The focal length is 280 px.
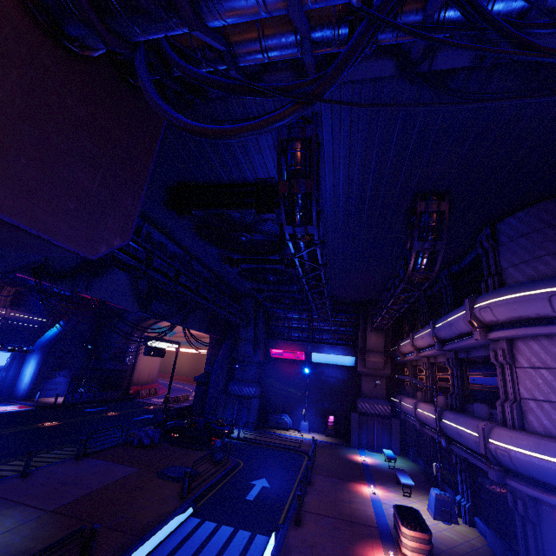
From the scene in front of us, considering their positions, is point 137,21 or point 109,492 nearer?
point 137,21

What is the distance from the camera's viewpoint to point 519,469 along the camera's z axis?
843cm

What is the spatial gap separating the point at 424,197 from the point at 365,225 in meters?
3.03

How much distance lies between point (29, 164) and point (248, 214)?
24.2 feet

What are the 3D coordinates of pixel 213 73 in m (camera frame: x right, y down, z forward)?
(-1.58, -4.98, 6.77)

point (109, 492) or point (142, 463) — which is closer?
point (109, 492)

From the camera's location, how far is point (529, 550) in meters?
8.59

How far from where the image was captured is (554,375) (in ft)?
28.3

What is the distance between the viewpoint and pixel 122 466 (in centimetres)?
1474

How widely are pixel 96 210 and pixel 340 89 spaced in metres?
6.45

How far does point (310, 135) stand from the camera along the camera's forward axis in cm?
772

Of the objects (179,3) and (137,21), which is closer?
(179,3)

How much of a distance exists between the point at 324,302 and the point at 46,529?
15.7 m

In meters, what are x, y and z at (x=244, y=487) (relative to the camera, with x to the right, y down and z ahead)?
(-1.72, 10.78, 14.28)

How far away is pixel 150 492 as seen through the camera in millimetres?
12305

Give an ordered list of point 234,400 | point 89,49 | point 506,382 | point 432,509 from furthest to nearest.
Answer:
point 234,400, point 432,509, point 506,382, point 89,49

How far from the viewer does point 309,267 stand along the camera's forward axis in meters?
11.9

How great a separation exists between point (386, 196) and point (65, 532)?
16.1 meters

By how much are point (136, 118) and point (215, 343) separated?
95.0ft

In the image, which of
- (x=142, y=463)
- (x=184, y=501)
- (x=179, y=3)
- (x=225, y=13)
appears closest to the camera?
(x=179, y=3)

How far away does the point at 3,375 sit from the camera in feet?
92.7

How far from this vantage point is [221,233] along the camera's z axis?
44.2 ft

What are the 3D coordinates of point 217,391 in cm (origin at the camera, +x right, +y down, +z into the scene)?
(-608, 1143, 2802)
